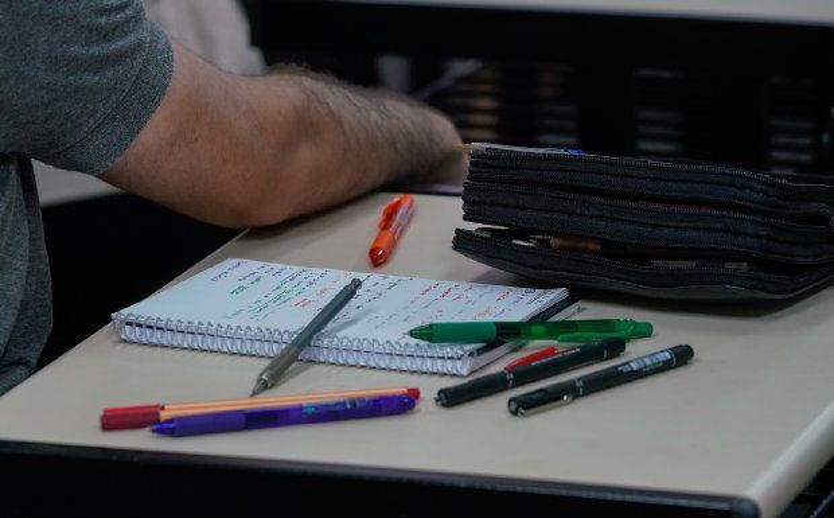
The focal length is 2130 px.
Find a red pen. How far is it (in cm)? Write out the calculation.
Position in the image: (390, 228)
Edges: (373, 264), (408, 194)
Span in pixels = √((408 - 373)² + (264 - 194)²) = 78 px
Physical span ≈ 5.0 cm
Depth = focal length × physical span / span in pixels = 2130 × 5.0 / 78 = 136.5 cm
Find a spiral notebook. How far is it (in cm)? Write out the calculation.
Position in the image: (350, 335)
Edges: (112, 315), (568, 315)
Span in pixels = 568 - 112 = 456 px
Physical span ≈ 25.3 cm
Depth = focal length × physical span / span in pixels = 2130 × 25.3 / 456 = 118.2 cm
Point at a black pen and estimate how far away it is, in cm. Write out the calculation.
Position in the image: (599, 381)
Edges: (509, 409), (694, 351)
Span in pixels = √((694 - 509)² + (409 - 351)²) = 194 px
Physical span ≈ 9.9 cm
Depth = focal length × physical span / span in pixels = 2130 × 9.9 / 194 = 108.7 cm
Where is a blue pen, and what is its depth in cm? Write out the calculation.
Position in the image: (285, 416)
Edges: (151, 429), (414, 402)
Span in pixels = √((414 - 151)² + (429 - 402)²) = 264 px
Physical span ≈ 13.0 cm
Depth = focal length × physical span / span in pixels = 2130 × 13.0 / 264 = 104.9 cm
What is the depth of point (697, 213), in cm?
119.9
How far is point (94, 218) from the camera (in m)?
1.74
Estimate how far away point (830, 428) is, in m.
1.05
